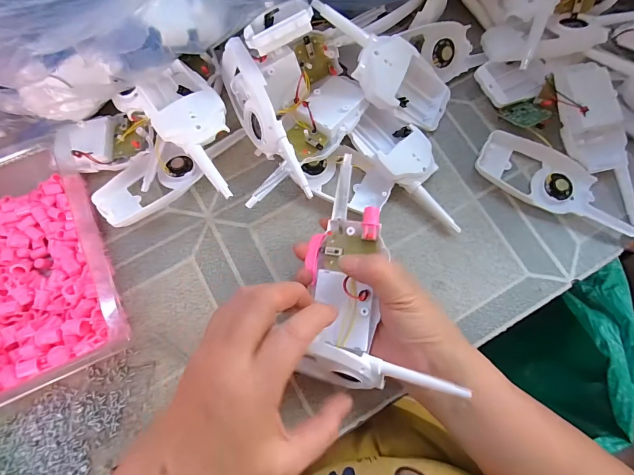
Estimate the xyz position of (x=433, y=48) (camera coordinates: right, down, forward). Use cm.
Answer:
(12.1, -19.8, 35.2)

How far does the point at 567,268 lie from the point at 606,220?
61 millimetres

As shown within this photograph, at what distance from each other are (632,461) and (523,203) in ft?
3.347

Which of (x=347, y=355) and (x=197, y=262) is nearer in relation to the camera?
(x=347, y=355)

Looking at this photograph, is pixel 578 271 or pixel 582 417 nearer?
pixel 578 271

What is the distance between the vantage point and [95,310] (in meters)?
0.288

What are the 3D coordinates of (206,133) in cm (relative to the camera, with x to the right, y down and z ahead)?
(-9.8, -9.2, 29.7)

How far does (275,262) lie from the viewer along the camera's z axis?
33.5cm

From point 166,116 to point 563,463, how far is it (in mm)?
416

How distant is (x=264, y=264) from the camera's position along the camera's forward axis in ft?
1.098

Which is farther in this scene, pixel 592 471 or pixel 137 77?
pixel 137 77

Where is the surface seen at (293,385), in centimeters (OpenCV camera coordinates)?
(-2.1, 13.4, 30.8)

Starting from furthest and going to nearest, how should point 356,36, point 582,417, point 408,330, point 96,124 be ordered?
point 582,417 > point 96,124 > point 356,36 > point 408,330

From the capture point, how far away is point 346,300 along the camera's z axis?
0.875 feet

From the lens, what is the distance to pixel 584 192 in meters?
0.337

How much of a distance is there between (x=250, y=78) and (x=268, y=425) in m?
0.273

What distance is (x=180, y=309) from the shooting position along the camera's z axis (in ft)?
1.067

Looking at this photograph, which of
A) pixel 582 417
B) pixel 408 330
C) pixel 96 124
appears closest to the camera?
pixel 408 330

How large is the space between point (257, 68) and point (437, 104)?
18.8 cm

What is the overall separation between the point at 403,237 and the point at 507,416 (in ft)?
0.549

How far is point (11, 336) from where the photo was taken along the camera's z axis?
0.969 ft

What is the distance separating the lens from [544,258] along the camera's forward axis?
0.335 m

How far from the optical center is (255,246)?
0.338m
